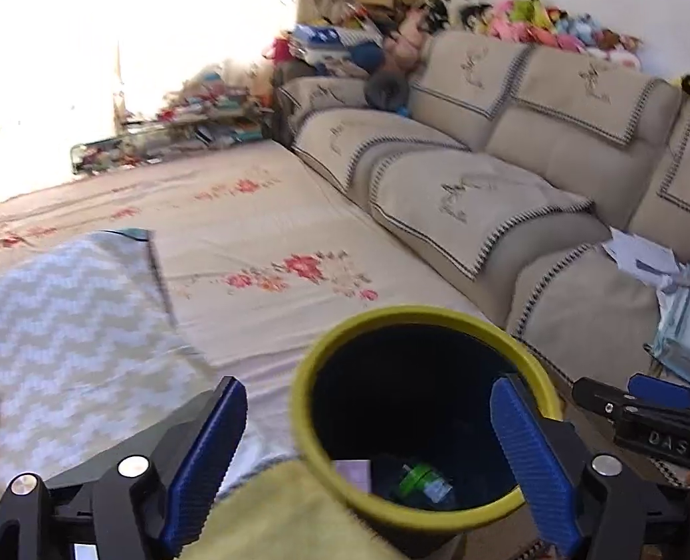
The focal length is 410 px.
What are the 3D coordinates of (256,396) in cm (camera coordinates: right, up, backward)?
(-19.6, -25.3, -85.9)

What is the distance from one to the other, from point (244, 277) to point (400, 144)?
2.612ft

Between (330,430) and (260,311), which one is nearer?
(330,430)

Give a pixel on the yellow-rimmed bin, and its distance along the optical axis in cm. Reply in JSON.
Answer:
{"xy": [315, 376], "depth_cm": 34.3}

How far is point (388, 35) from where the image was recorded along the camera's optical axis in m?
2.175

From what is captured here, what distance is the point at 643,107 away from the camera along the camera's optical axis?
3.386ft

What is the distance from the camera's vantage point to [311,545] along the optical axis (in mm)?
182

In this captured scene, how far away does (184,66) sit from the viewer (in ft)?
7.203

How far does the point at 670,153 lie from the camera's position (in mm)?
997

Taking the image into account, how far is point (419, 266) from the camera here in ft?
4.326

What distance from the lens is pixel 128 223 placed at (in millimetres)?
1492

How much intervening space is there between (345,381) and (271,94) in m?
2.445

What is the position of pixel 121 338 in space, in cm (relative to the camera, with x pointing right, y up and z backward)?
(-17.2, -4.5, -28.1)

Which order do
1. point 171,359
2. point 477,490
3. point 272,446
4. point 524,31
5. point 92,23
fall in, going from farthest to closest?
point 92,23 > point 524,31 > point 477,490 > point 171,359 > point 272,446

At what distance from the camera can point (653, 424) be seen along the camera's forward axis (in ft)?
0.473

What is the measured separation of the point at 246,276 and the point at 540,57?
1.452m

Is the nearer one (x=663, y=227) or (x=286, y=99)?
(x=663, y=227)

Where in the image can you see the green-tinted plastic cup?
(421, 480)

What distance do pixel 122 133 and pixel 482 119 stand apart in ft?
6.716
